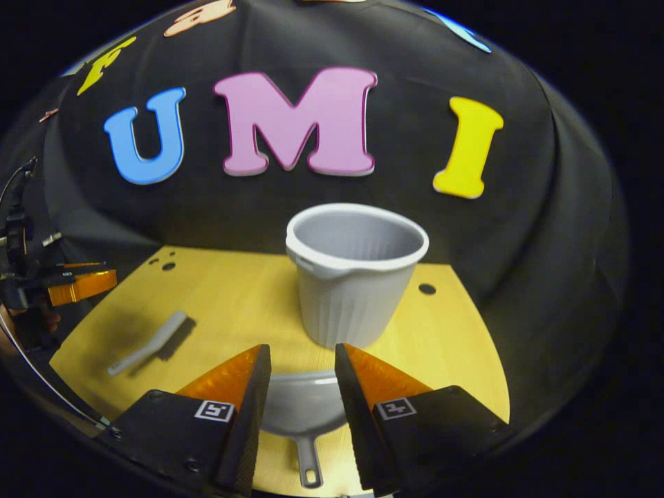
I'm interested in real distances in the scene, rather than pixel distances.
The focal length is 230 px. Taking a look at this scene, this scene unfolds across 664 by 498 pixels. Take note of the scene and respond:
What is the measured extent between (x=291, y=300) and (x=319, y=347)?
0.16 meters

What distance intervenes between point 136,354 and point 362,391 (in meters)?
0.43

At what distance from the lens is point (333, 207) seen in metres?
0.41

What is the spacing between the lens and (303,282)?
0.31m

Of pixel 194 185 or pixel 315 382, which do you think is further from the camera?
pixel 194 185

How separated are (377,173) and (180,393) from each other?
1.694 ft

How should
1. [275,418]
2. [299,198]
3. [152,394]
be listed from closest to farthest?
[152,394], [275,418], [299,198]

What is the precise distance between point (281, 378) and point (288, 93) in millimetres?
610

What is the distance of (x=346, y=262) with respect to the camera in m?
0.25

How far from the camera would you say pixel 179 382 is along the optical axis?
25.6cm

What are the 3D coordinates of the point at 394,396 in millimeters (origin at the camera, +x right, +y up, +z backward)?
(33, -76, -79)

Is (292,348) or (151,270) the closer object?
(292,348)

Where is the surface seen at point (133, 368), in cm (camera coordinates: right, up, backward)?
(-38.5, -27.7, -24.0)

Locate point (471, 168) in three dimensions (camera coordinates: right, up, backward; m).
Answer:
(0.346, 0.217, -0.425)

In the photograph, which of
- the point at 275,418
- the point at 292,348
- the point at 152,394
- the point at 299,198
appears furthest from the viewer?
the point at 299,198

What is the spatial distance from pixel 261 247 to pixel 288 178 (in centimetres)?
27.0

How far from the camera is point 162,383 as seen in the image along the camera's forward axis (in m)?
0.24

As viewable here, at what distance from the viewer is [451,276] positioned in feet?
2.02

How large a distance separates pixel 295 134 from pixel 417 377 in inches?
23.37

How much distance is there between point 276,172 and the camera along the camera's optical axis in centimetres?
47.8

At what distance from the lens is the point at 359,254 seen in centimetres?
45.4

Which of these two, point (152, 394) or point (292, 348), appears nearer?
point (152, 394)

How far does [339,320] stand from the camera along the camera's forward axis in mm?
319
